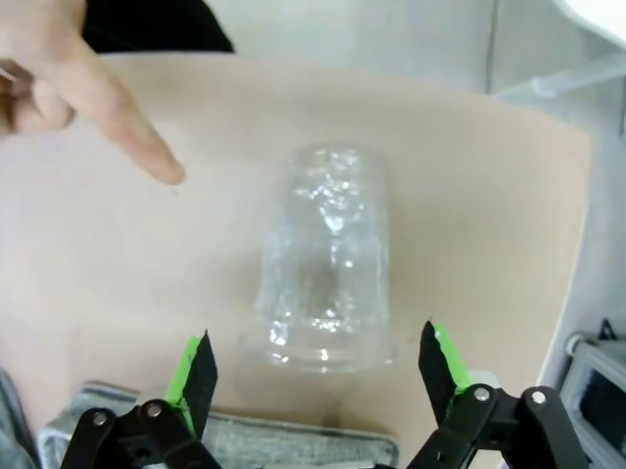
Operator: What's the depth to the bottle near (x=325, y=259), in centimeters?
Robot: 23.7cm.
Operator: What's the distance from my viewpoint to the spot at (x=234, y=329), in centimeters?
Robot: The spot at (x=234, y=329) sits about 25.3cm away.
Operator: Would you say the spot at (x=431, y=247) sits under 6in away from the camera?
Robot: no
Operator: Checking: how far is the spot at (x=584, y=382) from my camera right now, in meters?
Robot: It's about 1.114m away.
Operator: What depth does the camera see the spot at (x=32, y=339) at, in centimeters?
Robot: Somewhere near 25.5cm.
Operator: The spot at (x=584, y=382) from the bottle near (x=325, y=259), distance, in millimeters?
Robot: Estimated: 1473mm.
